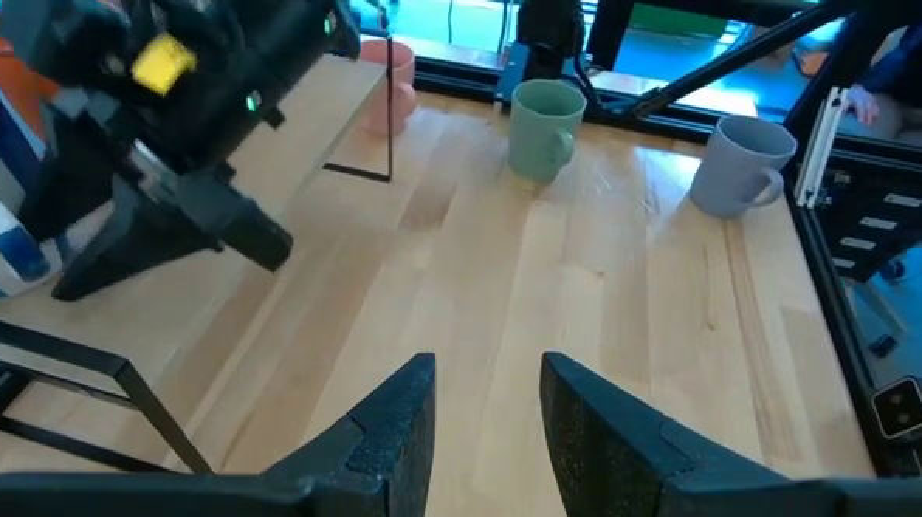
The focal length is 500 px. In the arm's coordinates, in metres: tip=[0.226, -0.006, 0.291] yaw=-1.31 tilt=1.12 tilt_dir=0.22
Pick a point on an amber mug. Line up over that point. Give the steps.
Amber mug: at (27, 87)
Going straight down, the gripper lands: below the image
Error right in the image ≈ -0.257 m
Error up in the image ≈ 0.232 m
Image right, in the arm's axes = (cos(yaw), sin(yaw)) = (cos(-1.31), sin(-1.31)) = (0.258, -0.966)
Image up, in the arm's axes = (-sin(yaw), cos(yaw)) = (0.966, 0.258)
Move = error right × image right + error up × image up = -0.257 × (0.258, -0.966) + 0.232 × (0.966, 0.258) = (0.158, 0.308) m
Goal = tip + move = (0.226, -0.006) + (0.158, 0.308) = (0.384, 0.302) m
Length of the move = √(0.158² + 0.308²) = 0.346 m
Already lined up (within 0.02 m)? 0.346 ≥ 0.02, so no
